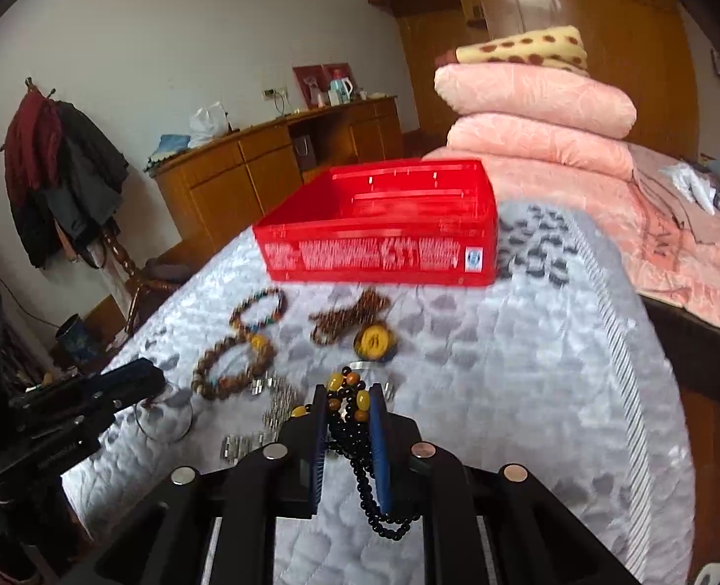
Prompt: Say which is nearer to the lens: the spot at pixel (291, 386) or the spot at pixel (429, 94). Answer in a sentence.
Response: The spot at pixel (291, 386) is closer to the camera.

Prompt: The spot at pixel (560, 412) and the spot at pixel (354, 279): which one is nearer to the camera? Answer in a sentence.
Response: The spot at pixel (560, 412) sits closer.

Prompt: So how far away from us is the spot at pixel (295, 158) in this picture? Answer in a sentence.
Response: I'd estimate 1.846 m.

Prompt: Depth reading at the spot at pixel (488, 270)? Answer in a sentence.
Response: It's 0.254 m away.

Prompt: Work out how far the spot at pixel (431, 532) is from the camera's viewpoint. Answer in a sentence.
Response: It's roughly 0.046 m from the lens.

